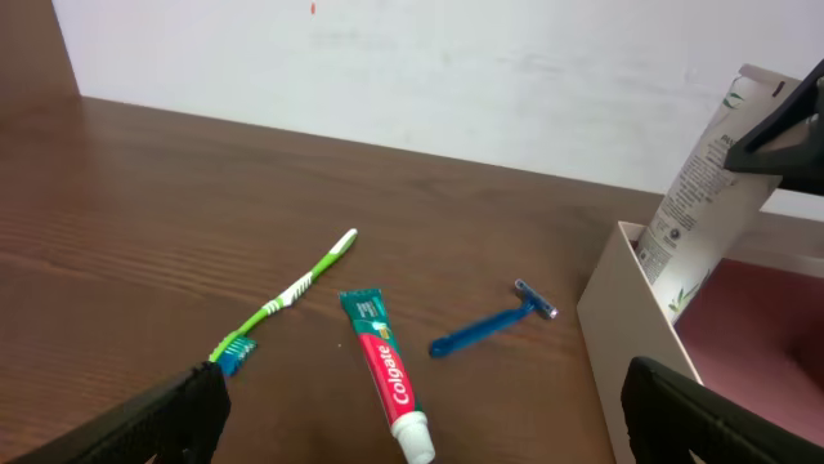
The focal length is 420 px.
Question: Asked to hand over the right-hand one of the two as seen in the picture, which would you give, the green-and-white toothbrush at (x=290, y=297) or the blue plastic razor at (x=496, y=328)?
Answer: The blue plastic razor.

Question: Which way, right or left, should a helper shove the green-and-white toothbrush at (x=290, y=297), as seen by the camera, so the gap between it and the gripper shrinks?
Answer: Right.

